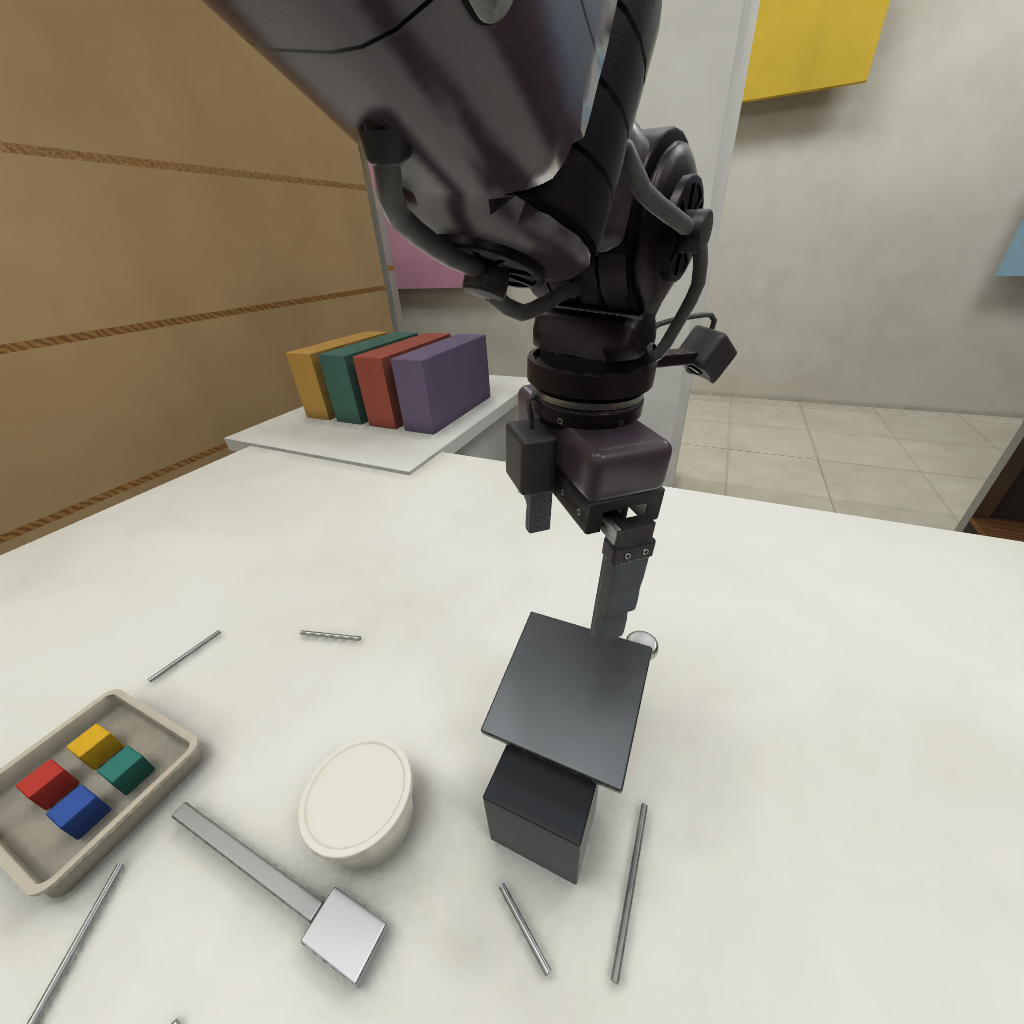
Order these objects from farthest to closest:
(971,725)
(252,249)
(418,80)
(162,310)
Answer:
(252,249) > (162,310) > (971,725) > (418,80)

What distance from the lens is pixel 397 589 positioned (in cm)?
65.2

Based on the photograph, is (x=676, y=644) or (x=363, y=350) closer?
(x=676, y=644)

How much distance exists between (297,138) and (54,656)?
6.573 ft

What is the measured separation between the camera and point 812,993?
0.287 metres

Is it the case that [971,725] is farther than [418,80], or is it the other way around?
[971,725]

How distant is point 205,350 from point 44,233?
1.459 feet

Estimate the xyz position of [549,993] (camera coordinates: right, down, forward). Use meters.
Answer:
(0.026, 0.339, 0.293)

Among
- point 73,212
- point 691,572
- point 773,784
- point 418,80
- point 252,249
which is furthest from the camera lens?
point 252,249

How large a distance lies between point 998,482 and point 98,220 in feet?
10.191

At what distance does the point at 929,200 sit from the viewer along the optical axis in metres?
2.607

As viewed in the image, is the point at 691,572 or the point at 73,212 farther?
the point at 73,212

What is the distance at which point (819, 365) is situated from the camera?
3.262m

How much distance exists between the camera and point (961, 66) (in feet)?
7.595

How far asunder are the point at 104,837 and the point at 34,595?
55.5 centimetres

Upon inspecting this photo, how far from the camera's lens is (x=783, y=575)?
2.078 ft

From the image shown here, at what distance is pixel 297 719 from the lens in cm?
47.7

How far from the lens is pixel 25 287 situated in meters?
1.083

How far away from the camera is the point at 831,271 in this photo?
2.959 m

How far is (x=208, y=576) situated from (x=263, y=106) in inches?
71.77

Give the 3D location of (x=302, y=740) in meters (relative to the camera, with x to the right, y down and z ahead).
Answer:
(-0.229, 0.250, 0.456)

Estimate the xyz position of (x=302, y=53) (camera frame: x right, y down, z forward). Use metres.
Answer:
(-0.034, -0.074, 0.067)

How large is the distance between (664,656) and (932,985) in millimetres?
294
